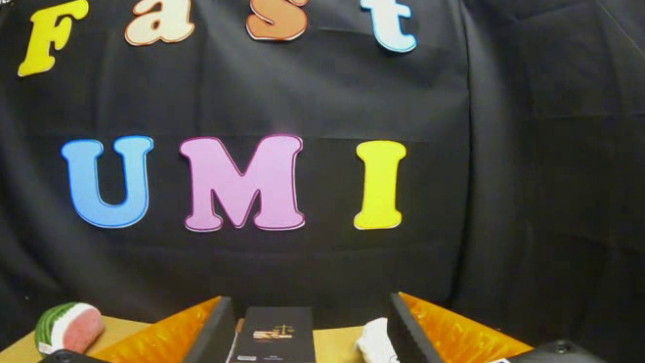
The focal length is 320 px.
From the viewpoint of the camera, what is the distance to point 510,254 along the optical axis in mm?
968

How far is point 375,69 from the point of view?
1.003m

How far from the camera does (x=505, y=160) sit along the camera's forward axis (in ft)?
3.366

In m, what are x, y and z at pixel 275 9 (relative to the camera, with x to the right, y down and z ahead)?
(-0.154, -0.659, 0.921)

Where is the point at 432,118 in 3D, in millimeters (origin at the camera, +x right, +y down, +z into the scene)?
(383, -246, 1050)

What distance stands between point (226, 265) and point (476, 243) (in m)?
0.858

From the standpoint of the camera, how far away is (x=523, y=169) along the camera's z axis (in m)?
0.969

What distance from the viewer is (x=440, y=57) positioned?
1.058m

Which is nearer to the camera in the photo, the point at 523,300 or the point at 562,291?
the point at 562,291

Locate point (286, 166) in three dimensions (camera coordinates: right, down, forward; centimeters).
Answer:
(-10.5, -4.9, 93.7)

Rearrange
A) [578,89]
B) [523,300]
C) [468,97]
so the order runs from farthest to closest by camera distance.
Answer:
[468,97] > [523,300] > [578,89]

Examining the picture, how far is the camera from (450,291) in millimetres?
1091

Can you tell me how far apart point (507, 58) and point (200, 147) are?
1.156m

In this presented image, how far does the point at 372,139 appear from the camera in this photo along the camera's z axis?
3.276ft

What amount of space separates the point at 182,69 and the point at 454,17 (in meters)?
1.067

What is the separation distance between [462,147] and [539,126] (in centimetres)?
30.5

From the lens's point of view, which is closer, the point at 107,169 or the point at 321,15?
the point at 107,169

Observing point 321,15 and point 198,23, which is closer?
point 198,23

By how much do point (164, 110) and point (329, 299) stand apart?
850 mm

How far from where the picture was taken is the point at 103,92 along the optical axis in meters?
0.794

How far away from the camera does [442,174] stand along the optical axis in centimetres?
106.3

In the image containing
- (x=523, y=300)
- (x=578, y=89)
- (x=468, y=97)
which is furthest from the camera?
(x=468, y=97)

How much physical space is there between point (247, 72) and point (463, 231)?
97.3 cm
